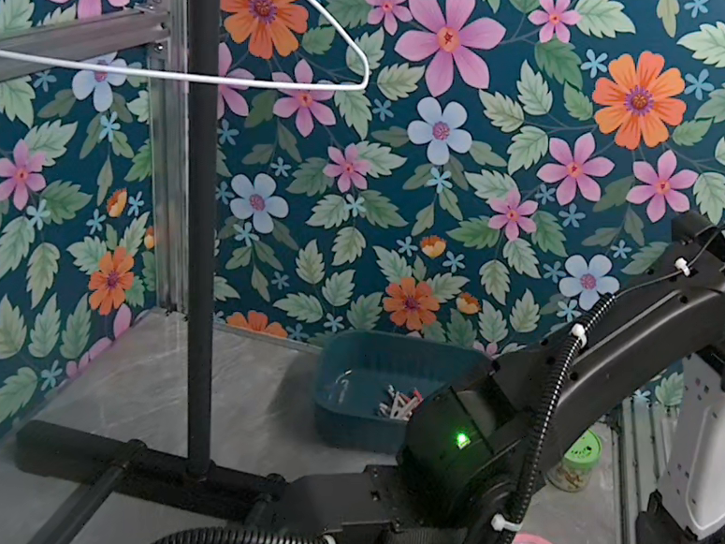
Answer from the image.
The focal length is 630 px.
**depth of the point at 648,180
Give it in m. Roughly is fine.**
0.81 metres

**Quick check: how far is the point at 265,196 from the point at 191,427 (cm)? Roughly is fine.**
40 centimetres

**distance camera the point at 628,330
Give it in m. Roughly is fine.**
0.39 metres

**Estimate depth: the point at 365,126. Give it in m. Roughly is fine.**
0.93 metres

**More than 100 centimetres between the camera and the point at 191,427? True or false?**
false

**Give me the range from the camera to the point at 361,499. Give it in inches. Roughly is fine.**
15 inches

